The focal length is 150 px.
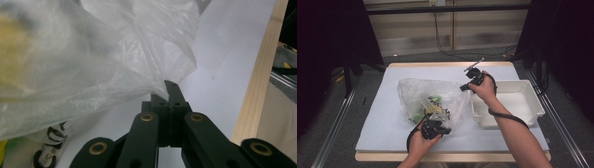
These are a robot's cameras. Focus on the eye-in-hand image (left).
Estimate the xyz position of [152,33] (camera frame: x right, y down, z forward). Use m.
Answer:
(0.005, -0.056, 0.166)

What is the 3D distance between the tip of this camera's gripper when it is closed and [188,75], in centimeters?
5.5

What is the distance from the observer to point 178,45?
0.17m

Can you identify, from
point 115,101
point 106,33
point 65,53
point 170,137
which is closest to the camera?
point 170,137

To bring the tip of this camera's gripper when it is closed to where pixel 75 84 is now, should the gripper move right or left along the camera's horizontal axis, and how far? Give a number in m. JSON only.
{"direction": "left", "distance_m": 0.069}

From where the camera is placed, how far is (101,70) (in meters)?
0.14

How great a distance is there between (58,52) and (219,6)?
0.22 meters

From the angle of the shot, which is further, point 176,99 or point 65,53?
point 65,53

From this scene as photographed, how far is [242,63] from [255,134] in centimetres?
8.1

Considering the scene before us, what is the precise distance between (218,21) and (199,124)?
0.608 ft

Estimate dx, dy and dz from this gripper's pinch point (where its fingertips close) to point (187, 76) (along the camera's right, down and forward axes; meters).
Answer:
(0.030, -0.015, 0.042)

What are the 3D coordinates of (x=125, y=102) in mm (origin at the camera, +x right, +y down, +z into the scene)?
(-19, 15, 122)

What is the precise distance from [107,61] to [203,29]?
12.7 cm

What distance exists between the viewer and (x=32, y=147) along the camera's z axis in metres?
0.09

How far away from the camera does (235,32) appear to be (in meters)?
0.20

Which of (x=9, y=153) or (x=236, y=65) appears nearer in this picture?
(x=9, y=153)

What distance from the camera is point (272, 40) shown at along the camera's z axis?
0.22 metres

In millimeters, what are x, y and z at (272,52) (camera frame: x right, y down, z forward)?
(168, -43, 205)

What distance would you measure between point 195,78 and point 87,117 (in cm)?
10.8

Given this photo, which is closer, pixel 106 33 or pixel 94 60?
pixel 94 60

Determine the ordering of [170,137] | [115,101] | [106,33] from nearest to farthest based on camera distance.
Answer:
1. [170,137]
2. [115,101]
3. [106,33]

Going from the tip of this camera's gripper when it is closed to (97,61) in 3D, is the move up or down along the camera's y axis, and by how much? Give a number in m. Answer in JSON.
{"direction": "up", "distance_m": 0.029}

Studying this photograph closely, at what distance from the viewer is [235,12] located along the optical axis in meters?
0.22

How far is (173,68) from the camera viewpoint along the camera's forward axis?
5.72 inches

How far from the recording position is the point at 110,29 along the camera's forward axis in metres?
0.17

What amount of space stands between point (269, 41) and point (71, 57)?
25.6 centimetres

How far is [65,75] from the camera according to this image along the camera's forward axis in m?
0.13
